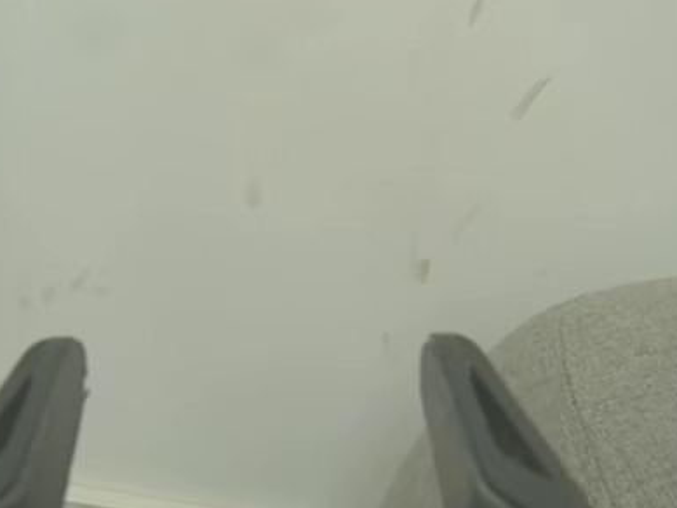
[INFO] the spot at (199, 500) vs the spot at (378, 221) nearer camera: spot at (378, 221)
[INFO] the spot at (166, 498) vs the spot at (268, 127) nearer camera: spot at (268, 127)
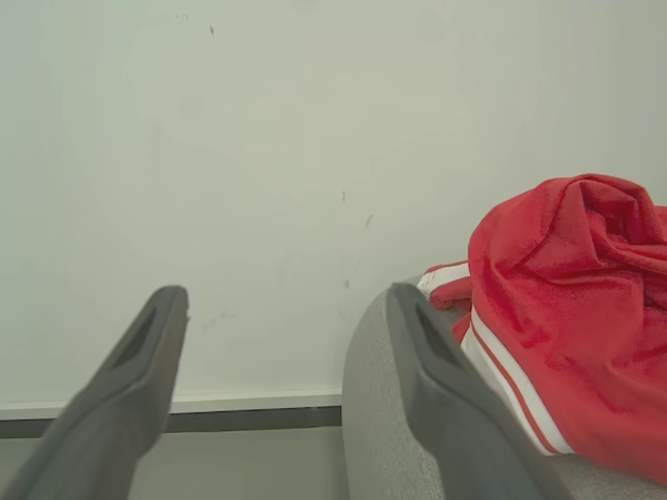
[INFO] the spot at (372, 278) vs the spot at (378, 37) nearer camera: spot at (378, 37)
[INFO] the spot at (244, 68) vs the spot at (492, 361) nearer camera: spot at (492, 361)
